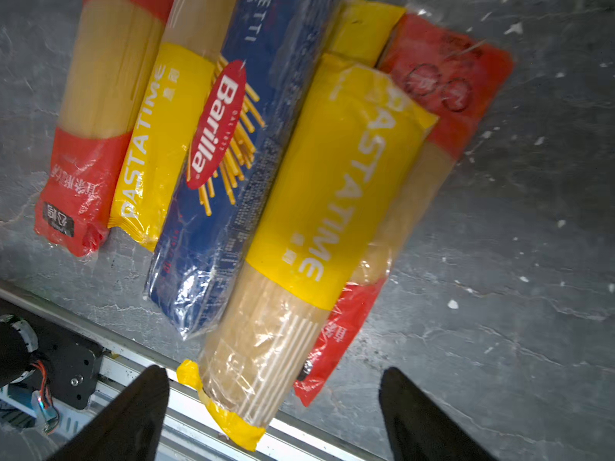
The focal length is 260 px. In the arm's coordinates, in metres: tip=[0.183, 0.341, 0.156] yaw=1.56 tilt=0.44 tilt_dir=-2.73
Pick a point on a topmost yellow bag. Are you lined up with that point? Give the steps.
Topmost yellow bag: pixel (336, 179)
Where the gripper would land: (295, 299)
Offset right in the image ~ 0.027 m
Offset up in the image ~ 0.076 m
Image right, in the arm's axes = (cos(yaw), sin(yaw)) = (cos(1.56), sin(1.56)) = (0.011, 1.000)
Image up, in the arm's axes = (-sin(yaw), cos(yaw)) = (-1.000, 0.011)
Move = offset right * image right + offset up * image up = 0.027 * (0.011, 1.000) + 0.076 * (-1.000, 0.011) = (-0.076, 0.028) m
New position = tip + move = (0.183, 0.341) + (-0.076, 0.028) = (0.107, 0.369) m
Length of the move = sqrt((-0.076)**2 + 0.028**2) = 0.081 m
Lined up (within 0.02 m)? 0.081 >= 0.02, so no
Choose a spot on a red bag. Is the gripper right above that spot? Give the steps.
Red bag: pixel (452, 80)
Where the gripper would land: (295, 299)
Offset right in the image ~ 0.104 m
Offset up in the image ~ 0.139 m
Image right, in the arm's axes = (cos(yaw), sin(yaw)) = (cos(1.56), sin(1.56)) = (0.011, 1.000)
Image up, in the arm's axes = (-sin(yaw), cos(yaw)) = (-1.000, 0.011)
Move = offset right * image right + offset up * image up = 0.104 * (0.011, 1.000) + 0.139 * (-1.000, 0.011) = (-0.138, 0.106) m
New position = tip + move = (0.183, 0.341) + (-0.138, 0.106) = (0.045, 0.447) m
Length of the move = sqrt((-0.138)**2 + 0.106**2) = 0.174 m
Lined up (within 0.02 m)? 0.174 >= 0.02, so no
